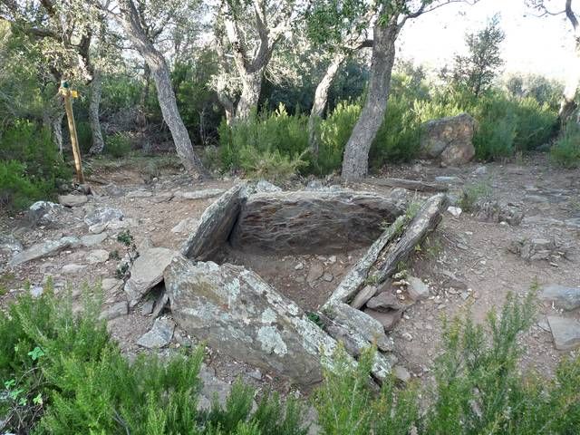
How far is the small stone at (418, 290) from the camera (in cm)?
331.4
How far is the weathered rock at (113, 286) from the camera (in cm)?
341.4
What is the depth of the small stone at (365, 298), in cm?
321.3
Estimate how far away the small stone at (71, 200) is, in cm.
530.1
